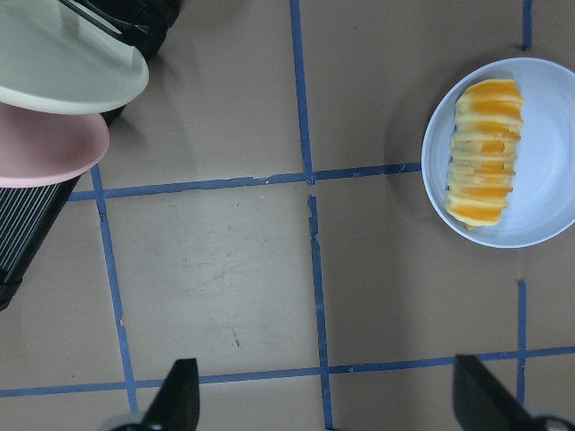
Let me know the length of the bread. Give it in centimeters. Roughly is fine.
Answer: About 15 cm, I think.
